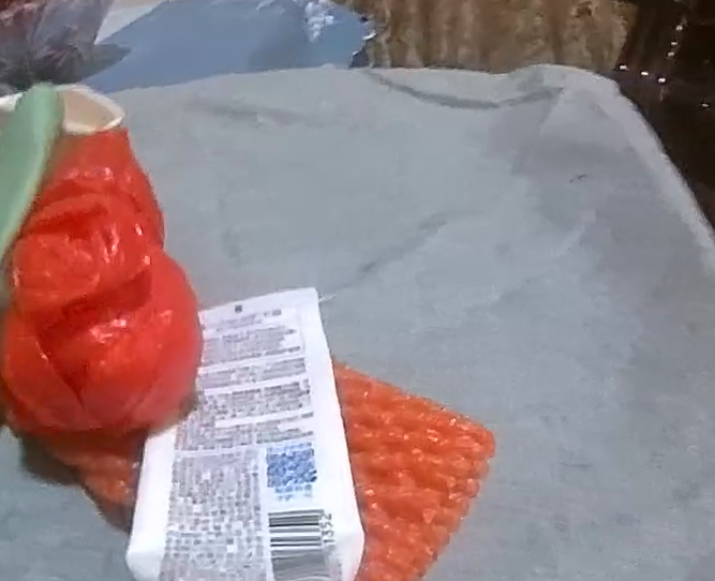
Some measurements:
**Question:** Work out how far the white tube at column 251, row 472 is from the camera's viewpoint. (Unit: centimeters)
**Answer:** 12.7 centimeters.

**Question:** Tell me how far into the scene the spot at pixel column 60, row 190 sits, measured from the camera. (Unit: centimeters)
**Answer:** The depth is 13.7 centimeters.

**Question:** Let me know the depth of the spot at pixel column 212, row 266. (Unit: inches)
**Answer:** 9.4 inches from the camera.

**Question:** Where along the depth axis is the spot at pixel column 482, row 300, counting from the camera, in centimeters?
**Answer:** About 21.9 centimeters from the camera.

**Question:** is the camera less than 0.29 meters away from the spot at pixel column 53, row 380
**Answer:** Yes.

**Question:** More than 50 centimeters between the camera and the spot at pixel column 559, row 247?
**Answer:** No.

